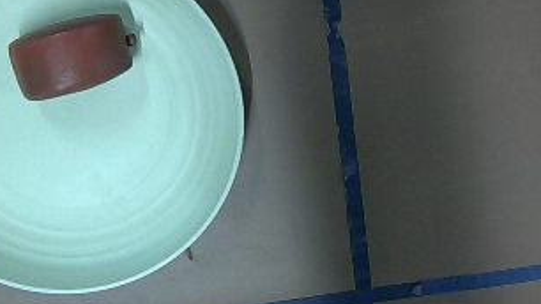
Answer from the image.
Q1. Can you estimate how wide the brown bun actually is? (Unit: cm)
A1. About 3.6 cm across.

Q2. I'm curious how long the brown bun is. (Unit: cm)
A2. I make the brown bun about 6.6 cm.

